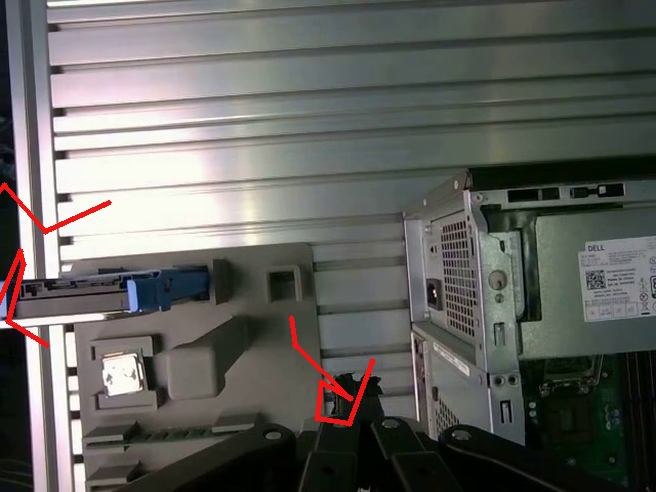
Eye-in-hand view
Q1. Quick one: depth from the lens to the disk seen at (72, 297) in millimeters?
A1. The camera is separated from the disk seen at (72, 297) by 214 mm.

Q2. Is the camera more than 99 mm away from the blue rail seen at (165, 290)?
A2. Yep.

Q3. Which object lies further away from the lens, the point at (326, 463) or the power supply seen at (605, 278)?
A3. Between the power supply seen at (605, 278) and the point at (326, 463), the one that lies farther from the camera is the power supply seen at (605, 278).

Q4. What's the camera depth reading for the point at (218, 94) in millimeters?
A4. The distance between the camera and the point at (218, 94) comes out to 372 mm.

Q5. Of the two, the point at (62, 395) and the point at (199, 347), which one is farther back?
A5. Of the point at (62, 395) and the point at (199, 347), the more remote from the camera is the point at (62, 395).

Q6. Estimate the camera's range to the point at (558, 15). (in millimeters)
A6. Relative to the camera, the point at (558, 15) sits at a depth of 377 mm.

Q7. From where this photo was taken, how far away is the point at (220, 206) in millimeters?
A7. The scene depth at the point at (220, 206) is 370 mm.

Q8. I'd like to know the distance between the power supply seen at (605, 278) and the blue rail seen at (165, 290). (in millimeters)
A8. The blue rail seen at (165, 290) lies at a distance from the power supply seen at (605, 278) of about 244 mm.

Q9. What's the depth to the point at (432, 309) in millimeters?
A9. The distance from the camera to the point at (432, 309) is 340 mm.

